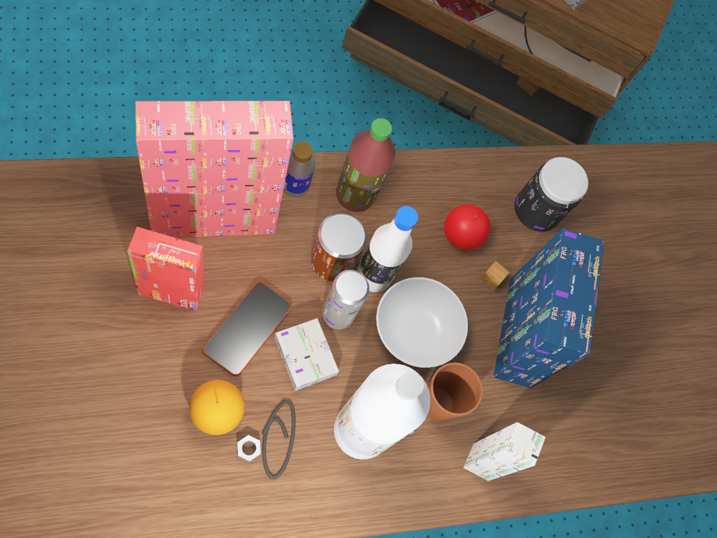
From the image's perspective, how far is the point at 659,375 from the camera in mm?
1323

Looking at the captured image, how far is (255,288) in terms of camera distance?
4.084 ft

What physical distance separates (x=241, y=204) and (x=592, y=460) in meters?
0.674

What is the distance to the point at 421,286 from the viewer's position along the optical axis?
1.270 m

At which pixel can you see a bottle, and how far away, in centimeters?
(382, 411), 95.7 centimeters

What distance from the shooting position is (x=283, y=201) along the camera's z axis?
1.315m

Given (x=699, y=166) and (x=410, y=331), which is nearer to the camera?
(x=410, y=331)

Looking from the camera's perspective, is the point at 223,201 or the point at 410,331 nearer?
the point at 223,201

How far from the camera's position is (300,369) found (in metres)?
1.192

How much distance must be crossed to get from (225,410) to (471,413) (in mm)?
387

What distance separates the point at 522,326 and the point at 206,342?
1.561 ft

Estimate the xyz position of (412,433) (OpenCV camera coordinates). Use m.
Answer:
(0.082, 0.249, 1.206)

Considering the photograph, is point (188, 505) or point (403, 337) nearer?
point (188, 505)

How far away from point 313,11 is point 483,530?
1.674m

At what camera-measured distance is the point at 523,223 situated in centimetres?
137.0

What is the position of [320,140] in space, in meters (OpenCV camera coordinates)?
(-0.116, -0.392, 2.427)

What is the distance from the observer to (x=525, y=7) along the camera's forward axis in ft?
6.966

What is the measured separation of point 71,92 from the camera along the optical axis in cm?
233.8
